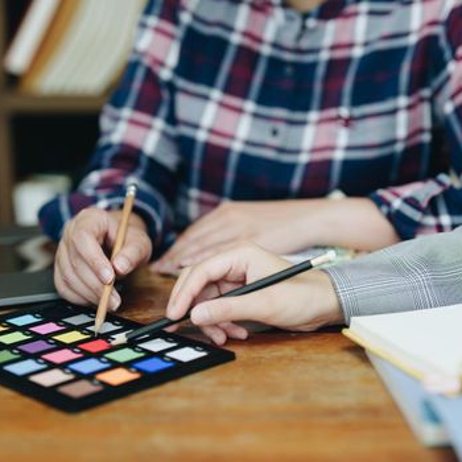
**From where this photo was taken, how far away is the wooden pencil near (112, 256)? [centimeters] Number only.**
119

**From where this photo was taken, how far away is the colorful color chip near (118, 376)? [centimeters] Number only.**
97

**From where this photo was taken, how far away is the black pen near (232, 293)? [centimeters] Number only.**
107

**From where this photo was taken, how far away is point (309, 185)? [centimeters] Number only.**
158

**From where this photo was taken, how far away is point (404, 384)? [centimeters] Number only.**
93

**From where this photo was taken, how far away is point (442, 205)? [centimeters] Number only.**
139

